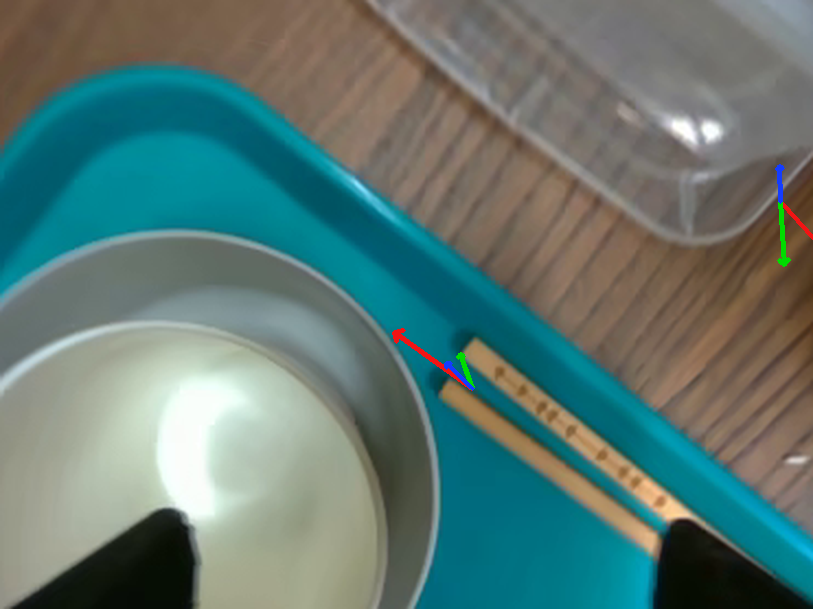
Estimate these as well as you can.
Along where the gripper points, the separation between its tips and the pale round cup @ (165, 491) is 8.9 cm.
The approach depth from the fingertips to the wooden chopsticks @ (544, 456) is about 9.5 cm.
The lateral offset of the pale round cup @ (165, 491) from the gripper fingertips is 7.6 cm to the left.
